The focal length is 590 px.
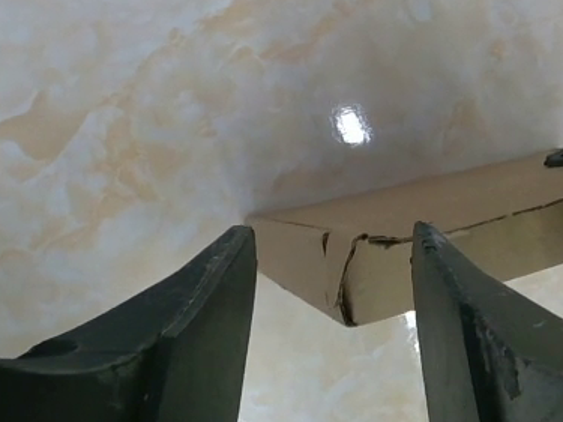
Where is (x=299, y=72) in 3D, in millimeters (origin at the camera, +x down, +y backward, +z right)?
(-76, -317, 10)

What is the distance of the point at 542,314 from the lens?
0.09 meters

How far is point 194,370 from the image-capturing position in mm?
89

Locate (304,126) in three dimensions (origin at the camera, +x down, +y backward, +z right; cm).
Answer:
(-4.6, -31.9, 1.3)

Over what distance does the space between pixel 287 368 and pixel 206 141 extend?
0.13 metres

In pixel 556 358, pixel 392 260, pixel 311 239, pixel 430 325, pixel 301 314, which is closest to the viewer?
pixel 556 358

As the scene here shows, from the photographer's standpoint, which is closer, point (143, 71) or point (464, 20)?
point (143, 71)

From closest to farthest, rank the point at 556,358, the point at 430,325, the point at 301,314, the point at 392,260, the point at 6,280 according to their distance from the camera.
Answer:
the point at 556,358 < the point at 430,325 < the point at 392,260 < the point at 6,280 < the point at 301,314

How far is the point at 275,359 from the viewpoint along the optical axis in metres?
0.32

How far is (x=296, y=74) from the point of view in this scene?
31.7 centimetres

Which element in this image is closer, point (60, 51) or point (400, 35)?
point (60, 51)

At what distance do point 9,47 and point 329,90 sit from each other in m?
0.16

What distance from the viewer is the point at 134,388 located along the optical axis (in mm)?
64

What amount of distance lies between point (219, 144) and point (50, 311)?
0.11 metres

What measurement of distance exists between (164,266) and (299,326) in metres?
0.08

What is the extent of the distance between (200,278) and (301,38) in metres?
0.24

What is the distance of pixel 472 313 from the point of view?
0.09 metres

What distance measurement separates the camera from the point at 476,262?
0.19 metres

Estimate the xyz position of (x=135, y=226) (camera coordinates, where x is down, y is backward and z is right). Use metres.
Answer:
(0.007, -0.300, -0.072)

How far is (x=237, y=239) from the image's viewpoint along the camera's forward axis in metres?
0.13

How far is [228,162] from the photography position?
1.016 feet

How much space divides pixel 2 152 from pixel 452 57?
0.815 feet
